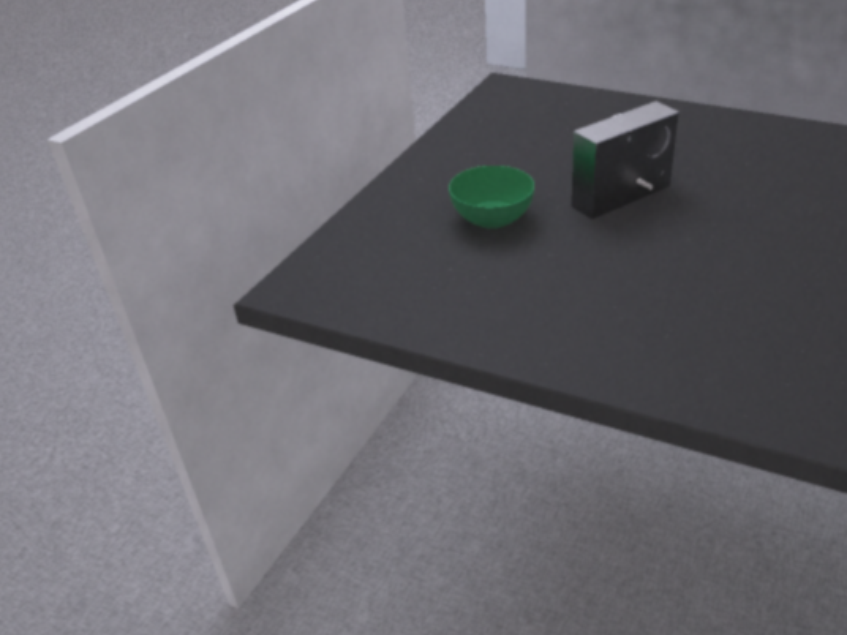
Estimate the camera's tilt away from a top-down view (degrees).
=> 53
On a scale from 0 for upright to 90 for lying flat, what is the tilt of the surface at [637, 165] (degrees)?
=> 0
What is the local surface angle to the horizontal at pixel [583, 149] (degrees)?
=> 90
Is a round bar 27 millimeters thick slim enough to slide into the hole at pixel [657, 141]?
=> Yes
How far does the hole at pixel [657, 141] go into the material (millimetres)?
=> 4
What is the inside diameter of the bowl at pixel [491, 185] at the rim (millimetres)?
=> 104
